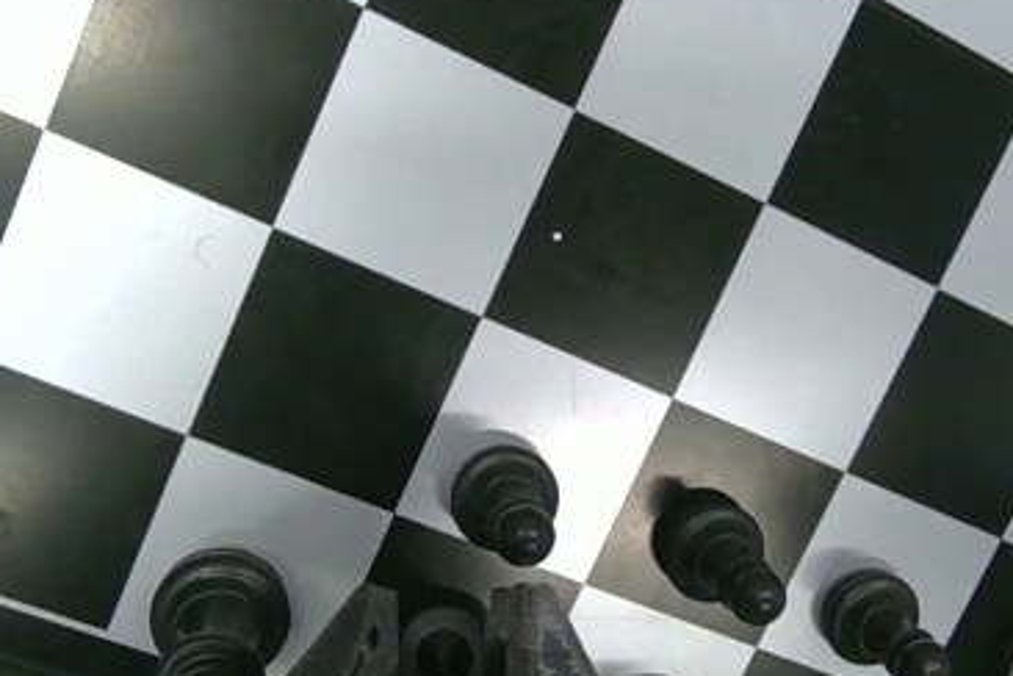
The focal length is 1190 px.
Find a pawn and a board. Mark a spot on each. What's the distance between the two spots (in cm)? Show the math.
Pawn: pixel (709, 533), depth ≈ 17.7 cm
Board: pixel (781, 117), depth ≈ 17.1 cm
Gap in the image plane ≈ 6.1 cm
Depth gap = 17.7 - 17.1 = 0.6 cm
Straight-line distance = sqrt(gap in the image plane^2 + depth gap^2) = sqrt(6.1^2 + 0.6^2) = 6.1 cm
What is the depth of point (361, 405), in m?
0.170
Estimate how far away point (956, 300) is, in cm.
18.3
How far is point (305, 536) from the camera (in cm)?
17.3
